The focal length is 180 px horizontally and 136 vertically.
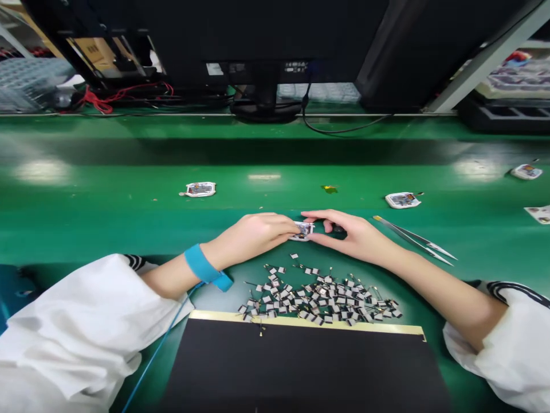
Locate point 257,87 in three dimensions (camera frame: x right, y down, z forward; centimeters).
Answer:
(-4.6, -39.2, 45.4)

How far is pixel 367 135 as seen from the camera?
0.470 m

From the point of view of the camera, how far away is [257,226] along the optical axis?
0.644ft

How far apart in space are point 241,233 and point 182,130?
0.576m

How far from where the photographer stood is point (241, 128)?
56.3 cm

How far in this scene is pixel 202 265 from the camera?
0.187 meters

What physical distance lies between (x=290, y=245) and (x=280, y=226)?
64mm

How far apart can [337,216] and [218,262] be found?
164 mm

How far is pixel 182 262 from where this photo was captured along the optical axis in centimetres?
18.5

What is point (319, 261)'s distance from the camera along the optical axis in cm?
24.4

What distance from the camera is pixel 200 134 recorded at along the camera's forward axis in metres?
0.573

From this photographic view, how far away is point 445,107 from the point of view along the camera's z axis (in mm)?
498

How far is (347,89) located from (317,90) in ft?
0.282

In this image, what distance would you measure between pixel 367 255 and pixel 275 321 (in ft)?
0.483

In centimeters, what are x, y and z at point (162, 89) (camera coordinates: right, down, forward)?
(-29.1, -39.7, 45.1)

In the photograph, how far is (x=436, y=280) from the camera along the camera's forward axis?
193 millimetres

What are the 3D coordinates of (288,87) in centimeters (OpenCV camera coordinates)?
(3.6, -45.4, 53.0)
